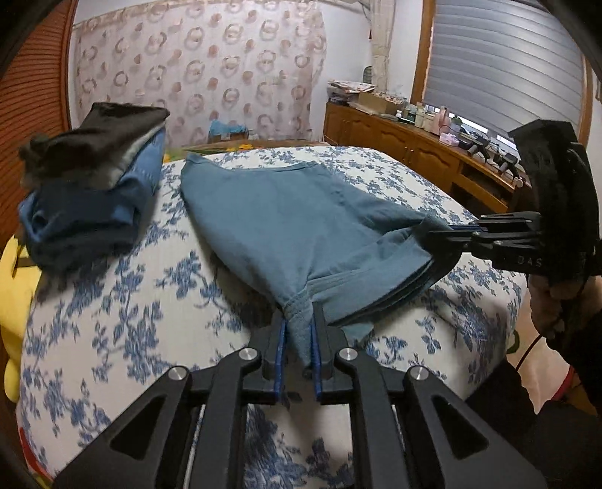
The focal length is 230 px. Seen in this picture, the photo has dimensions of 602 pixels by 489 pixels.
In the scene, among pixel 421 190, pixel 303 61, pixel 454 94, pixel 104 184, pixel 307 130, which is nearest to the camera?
pixel 104 184

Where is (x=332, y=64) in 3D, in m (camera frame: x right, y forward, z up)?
(0.333, 1.722, 1.828)

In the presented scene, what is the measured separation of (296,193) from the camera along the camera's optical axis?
0.927 ft

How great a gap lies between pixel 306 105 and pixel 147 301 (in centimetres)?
225.8

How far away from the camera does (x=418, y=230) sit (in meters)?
0.19

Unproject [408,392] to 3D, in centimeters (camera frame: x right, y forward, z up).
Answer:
(3.5, 5.8, -4.6)

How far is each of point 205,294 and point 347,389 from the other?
0.14 metres

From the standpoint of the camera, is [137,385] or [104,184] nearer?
[137,385]

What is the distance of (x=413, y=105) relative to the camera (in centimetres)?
150.0

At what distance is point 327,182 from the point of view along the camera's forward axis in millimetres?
325

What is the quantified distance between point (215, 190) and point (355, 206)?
167 millimetres

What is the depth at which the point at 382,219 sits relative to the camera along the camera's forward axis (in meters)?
0.23

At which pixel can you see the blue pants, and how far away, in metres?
(286, 225), 0.218 metres

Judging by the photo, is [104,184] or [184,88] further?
[184,88]

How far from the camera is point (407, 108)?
5.017ft

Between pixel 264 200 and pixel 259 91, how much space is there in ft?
6.52

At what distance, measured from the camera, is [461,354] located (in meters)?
0.15

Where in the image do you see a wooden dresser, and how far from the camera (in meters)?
[413,150], 1.311 meters

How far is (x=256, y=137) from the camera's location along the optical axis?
196.2 centimetres

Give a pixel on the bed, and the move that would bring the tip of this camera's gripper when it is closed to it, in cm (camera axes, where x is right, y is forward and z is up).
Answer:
(113, 301), offset (-16.3, 2.0, -1.0)
